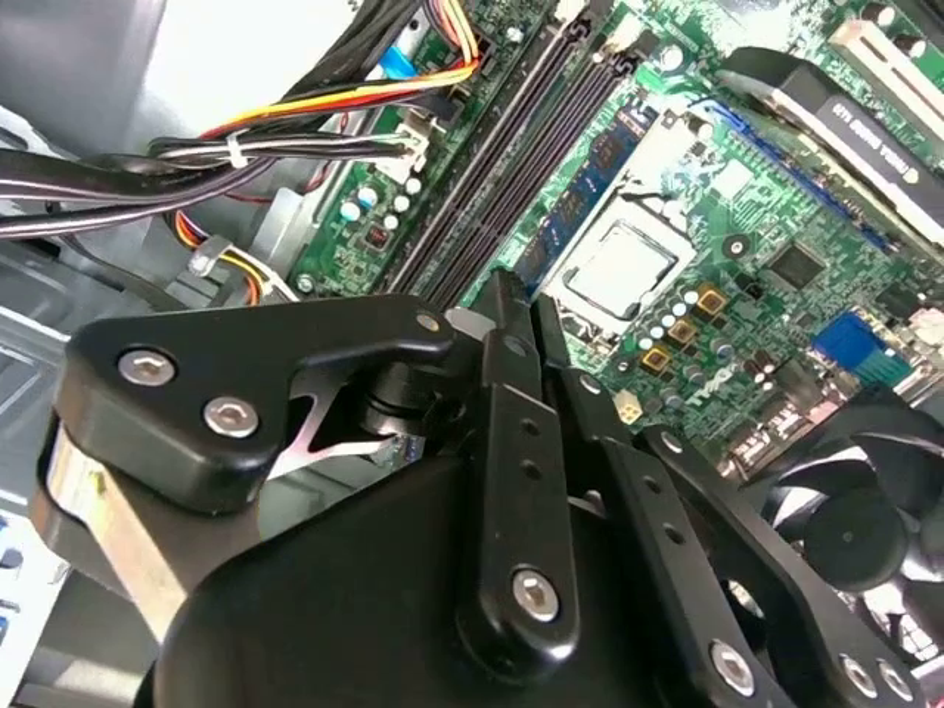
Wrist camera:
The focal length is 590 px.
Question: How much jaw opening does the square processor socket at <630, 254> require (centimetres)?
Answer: 5.5 cm or so.

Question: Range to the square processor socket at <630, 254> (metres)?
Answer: That's 0.251 m.

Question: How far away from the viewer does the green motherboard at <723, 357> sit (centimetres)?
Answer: Close to 27.9 cm.

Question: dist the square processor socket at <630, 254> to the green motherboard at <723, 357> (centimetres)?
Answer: Straight line: 7.4 cm.

